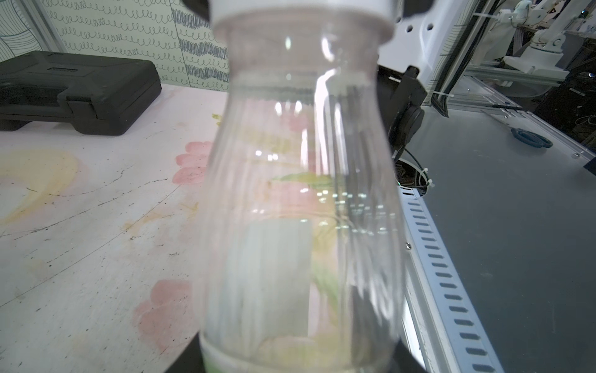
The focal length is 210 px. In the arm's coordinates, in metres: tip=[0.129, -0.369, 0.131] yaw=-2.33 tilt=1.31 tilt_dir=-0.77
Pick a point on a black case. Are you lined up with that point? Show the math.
Black case: at (96, 92)
Where the gripper would land if lowered straight down: (288, 360)
Gap right in the image ≈ -0.310 m
Gap up in the image ≈ 0.297 m
Image right, in the arm's axes = (cos(yaw), sin(yaw)) = (cos(-2.33), sin(-2.33)) = (-0.688, -0.725)
Image up, in the arm's axes = (-sin(yaw), cos(yaw)) = (0.725, -0.688)
Move = gap right * image right + gap up * image up = -0.310 * (-0.688, -0.725) + 0.297 * (0.725, -0.688) = (0.429, 0.020) m
Goal = tip + move = (0.129, -0.369) + (0.429, 0.020) = (0.558, -0.349) m
Distance to move = sqrt(0.429^2 + 0.020^2) = 0.429 m
Lined up (within 0.02 m)? 0.429 >= 0.02, so no
